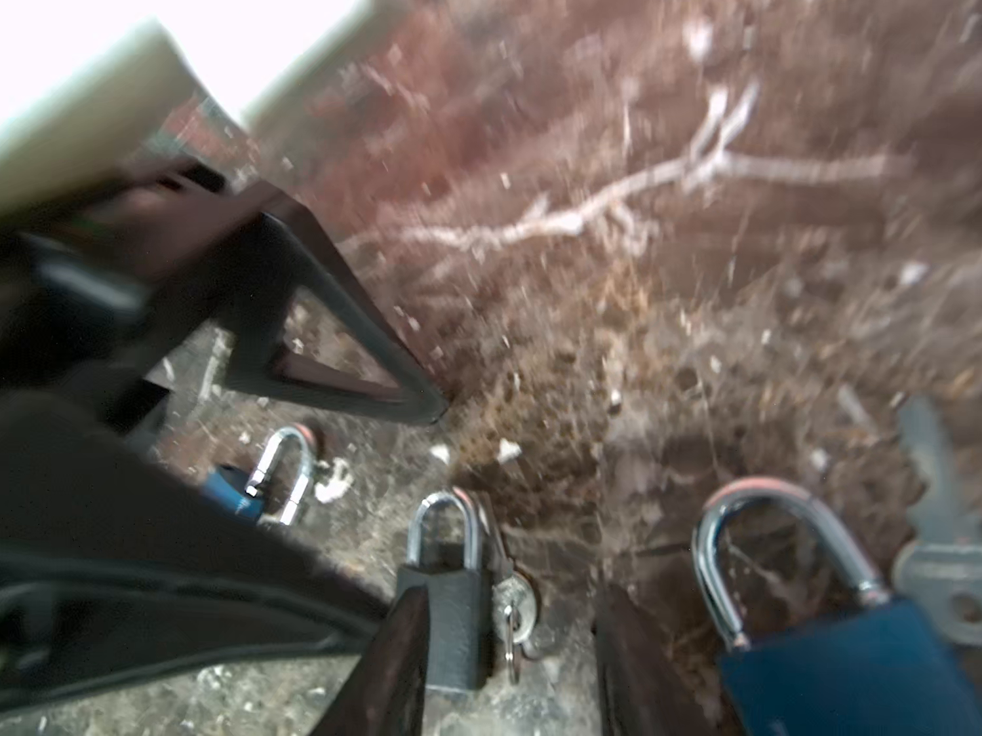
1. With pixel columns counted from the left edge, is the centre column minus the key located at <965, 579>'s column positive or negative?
negative
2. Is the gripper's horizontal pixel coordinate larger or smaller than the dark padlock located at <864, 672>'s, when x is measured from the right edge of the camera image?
larger
